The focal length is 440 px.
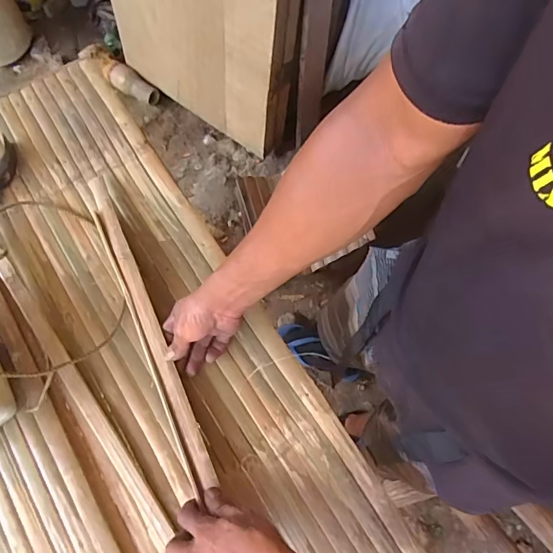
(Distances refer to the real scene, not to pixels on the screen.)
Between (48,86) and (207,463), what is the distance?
670 mm

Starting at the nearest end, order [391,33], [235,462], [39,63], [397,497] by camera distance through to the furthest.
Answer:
[235,462] → [397,497] → [391,33] → [39,63]

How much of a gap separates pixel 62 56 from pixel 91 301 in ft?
5.986

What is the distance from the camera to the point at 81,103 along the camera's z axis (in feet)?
2.439

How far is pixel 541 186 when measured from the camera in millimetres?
238

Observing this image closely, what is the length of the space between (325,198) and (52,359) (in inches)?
16.62

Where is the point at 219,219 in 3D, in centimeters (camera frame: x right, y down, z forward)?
(-20.0, -19.1, 151.3)

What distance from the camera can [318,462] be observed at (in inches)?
21.28

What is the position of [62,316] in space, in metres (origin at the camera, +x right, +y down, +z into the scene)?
(-0.301, 0.056, 0.586)

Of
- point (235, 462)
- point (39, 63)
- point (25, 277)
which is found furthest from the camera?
point (39, 63)

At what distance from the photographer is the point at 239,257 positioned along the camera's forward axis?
17.50 inches

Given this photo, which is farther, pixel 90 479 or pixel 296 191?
pixel 90 479

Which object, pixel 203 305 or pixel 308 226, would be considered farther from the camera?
pixel 203 305

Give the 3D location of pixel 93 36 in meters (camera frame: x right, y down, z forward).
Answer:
(-0.839, -1.084, 1.996)

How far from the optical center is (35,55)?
188.9 cm

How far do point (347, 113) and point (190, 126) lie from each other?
5.134ft

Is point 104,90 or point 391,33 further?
point 391,33

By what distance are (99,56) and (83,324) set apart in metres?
1.572

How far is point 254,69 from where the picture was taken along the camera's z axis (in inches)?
51.02

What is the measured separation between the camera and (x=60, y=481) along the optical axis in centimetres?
50.8

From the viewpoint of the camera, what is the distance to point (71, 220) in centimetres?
64.6

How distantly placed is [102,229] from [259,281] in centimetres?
31.6

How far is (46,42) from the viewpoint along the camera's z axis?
1.916m
